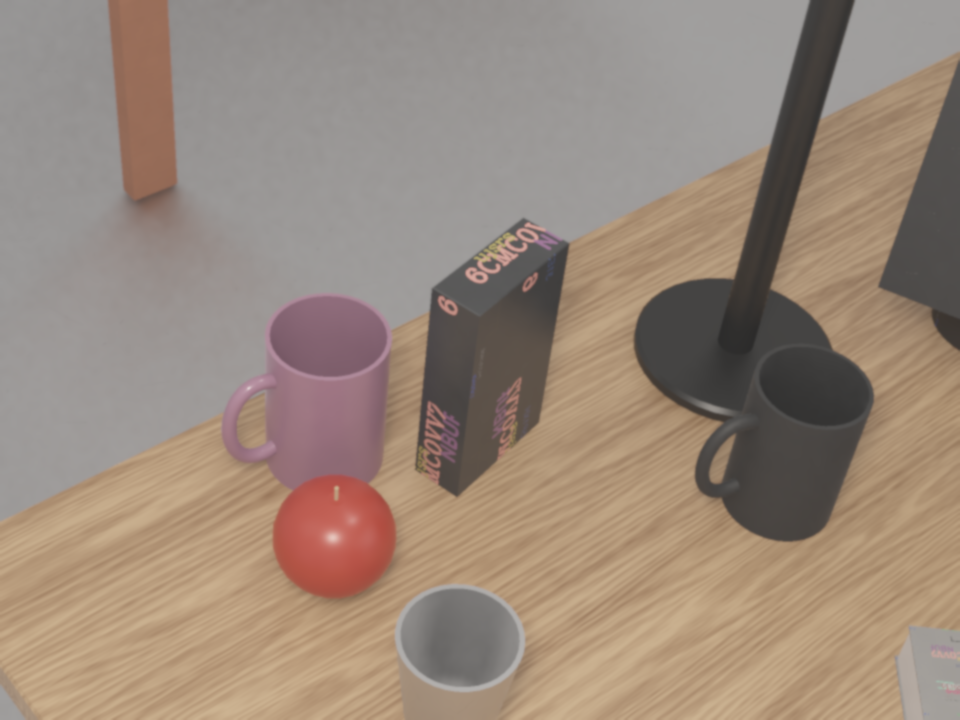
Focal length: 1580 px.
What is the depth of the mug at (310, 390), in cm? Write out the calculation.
Actual size ≈ 9.7 cm
Edge pixels: (239, 386), (387, 396)
Size in the image = √((387 - 239)² + (396 - 386)²) = 148 px
Distance = focal length · actual size / size in the image = 1580 · 9.7 / 148 = 103.6 cm
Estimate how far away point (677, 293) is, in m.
1.227
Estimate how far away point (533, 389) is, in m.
1.090
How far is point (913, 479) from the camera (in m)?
1.127
